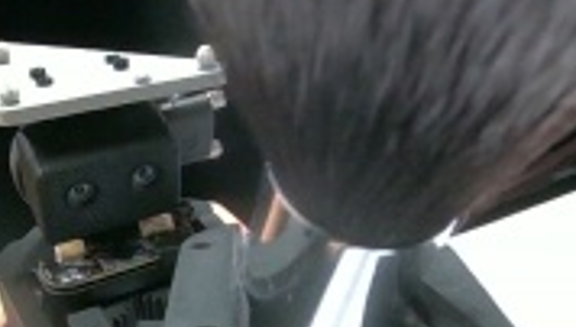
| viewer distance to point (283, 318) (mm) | 85 |
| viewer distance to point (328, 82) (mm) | 64 |
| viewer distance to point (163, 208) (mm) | 215 |
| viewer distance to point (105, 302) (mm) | 198 |
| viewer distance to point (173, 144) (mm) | 206 |
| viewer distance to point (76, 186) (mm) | 194 |
